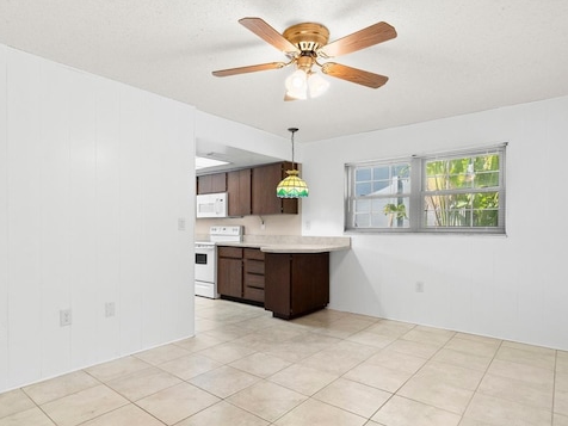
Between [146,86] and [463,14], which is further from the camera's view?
[146,86]

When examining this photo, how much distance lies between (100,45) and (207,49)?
0.72 meters

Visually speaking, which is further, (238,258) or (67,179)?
(238,258)

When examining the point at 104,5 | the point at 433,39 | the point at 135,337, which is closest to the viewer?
the point at 104,5

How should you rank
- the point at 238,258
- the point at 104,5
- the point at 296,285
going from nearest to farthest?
the point at 104,5 → the point at 296,285 → the point at 238,258

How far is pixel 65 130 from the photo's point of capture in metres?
2.80

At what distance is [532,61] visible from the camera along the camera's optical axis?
286 centimetres

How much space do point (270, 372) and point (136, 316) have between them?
130cm

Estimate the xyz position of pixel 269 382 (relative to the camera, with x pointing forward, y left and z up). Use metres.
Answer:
(2.67, 0.11, -1.23)

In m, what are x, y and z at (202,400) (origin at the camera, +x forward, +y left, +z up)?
(2.37, 0.53, -1.22)

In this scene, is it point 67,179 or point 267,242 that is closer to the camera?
point 67,179

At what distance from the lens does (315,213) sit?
17.6 feet

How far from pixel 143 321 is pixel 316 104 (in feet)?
8.74

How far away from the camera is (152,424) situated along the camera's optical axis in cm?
206

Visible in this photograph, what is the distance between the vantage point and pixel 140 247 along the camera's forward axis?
129 inches

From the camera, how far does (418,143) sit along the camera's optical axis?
452 cm

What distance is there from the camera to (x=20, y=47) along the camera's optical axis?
98.8 inches

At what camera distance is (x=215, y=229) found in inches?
257

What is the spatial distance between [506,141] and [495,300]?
1.62 m

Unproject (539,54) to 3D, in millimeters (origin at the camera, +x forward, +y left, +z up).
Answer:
(2740, -1778, 1104)

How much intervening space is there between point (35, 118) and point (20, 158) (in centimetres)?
31

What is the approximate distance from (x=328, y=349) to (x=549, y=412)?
5.33ft

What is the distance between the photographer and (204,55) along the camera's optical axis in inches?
106
